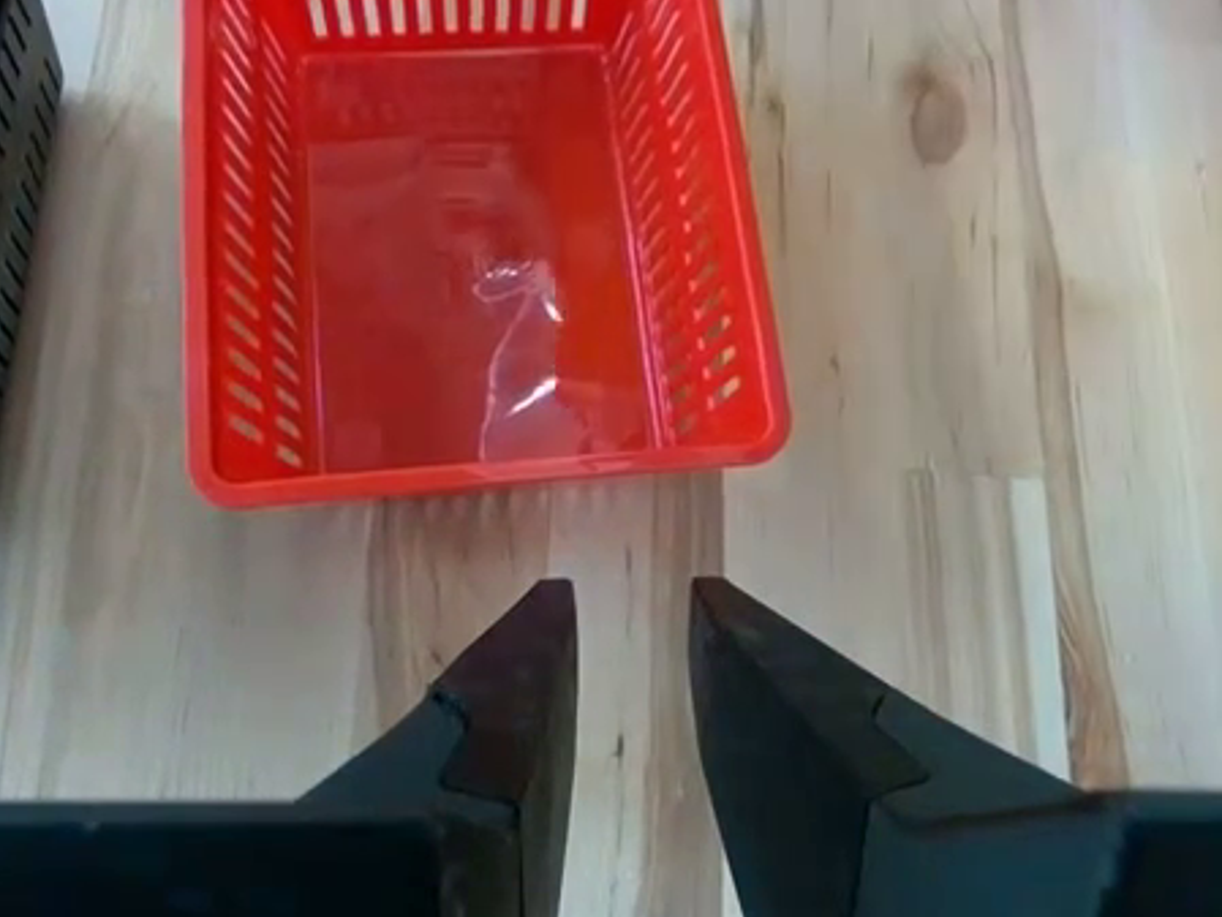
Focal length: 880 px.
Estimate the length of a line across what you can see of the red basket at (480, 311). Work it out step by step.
True size ≈ 11.2 cm
Opposite edges: (186, 239), (755, 239)
Apparent size = 755 − 186 = 569 px
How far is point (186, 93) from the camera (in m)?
0.181
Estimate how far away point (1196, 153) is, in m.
0.262
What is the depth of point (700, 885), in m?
0.202
